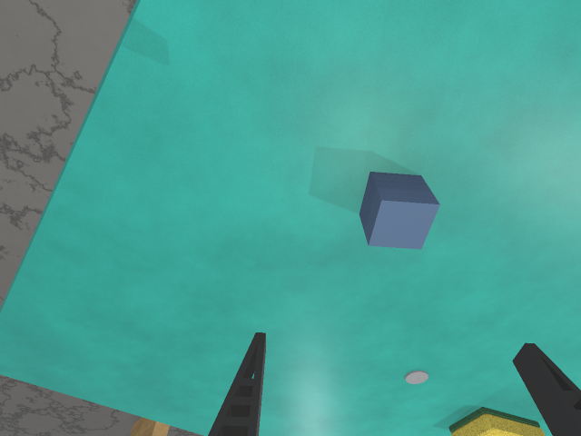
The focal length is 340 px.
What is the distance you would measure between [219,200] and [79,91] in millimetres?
1048

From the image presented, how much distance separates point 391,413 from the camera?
0.386 metres

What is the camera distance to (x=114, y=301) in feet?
0.887

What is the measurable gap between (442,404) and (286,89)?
14.83 inches

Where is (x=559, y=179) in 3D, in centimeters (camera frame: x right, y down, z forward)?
(16.4, -2.4, 20.7)

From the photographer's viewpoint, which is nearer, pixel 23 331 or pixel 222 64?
pixel 222 64

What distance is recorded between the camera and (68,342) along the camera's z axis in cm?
30.3

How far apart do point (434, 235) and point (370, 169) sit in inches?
2.83

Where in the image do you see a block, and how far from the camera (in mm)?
(398,210), 181 mm

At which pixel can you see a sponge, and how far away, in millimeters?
(495, 425), 363 millimeters

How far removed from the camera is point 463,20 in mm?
157

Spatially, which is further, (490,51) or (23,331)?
(23,331)

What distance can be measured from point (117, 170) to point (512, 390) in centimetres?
42.4

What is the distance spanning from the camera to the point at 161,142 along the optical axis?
0.191 m

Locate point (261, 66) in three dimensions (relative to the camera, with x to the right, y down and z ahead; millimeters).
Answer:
(-14, -75, 168)

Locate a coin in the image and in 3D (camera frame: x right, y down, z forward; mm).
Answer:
(416, 377), at (125, 158, 336)

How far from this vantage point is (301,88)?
175 millimetres

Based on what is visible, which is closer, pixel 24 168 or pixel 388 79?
pixel 388 79

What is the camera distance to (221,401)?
36.8 centimetres

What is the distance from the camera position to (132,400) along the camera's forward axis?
36.4 centimetres
